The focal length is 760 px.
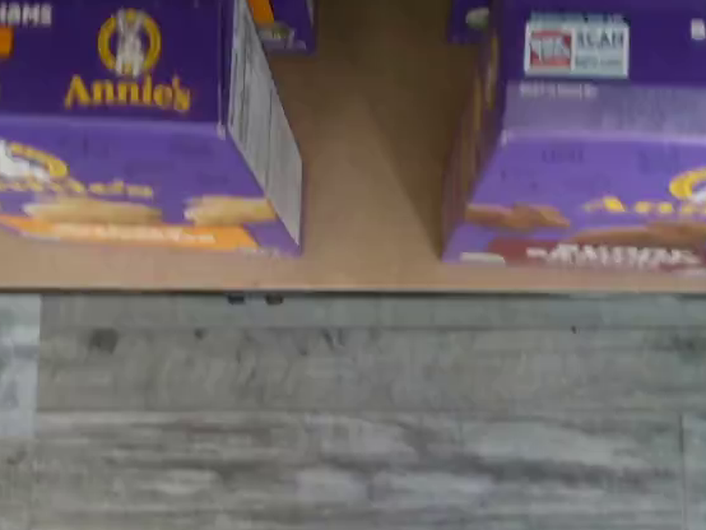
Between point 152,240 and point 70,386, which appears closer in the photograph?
point 152,240

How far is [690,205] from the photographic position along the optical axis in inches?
9.32

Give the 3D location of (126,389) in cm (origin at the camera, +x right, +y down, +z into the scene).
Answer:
(-13.3, 7.3, 45.0)

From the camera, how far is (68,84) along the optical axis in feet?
0.636

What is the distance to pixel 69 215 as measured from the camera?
0.298 metres

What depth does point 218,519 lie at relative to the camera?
43.7cm

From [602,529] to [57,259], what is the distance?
329 mm

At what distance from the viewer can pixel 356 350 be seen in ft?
1.475

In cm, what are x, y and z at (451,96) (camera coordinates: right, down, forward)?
(5.1, -8.7, 39.7)

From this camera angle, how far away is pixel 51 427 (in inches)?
17.66

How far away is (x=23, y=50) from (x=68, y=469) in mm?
314

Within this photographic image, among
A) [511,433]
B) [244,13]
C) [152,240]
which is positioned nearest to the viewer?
[244,13]

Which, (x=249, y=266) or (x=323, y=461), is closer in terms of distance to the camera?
(x=249, y=266)

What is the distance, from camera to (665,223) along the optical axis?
10.24 inches

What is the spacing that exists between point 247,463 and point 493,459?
0.464 ft

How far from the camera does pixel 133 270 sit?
0.392m

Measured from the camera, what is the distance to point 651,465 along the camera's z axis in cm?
43.3

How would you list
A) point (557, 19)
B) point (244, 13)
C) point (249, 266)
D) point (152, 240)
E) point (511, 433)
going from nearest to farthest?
point (557, 19), point (244, 13), point (152, 240), point (249, 266), point (511, 433)

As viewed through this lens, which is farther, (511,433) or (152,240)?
(511,433)

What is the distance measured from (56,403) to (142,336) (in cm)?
6.2

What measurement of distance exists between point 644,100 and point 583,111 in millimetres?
15

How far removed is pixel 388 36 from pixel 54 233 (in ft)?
0.630

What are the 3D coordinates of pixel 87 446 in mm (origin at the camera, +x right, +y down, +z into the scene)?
(-154, 105, 446)
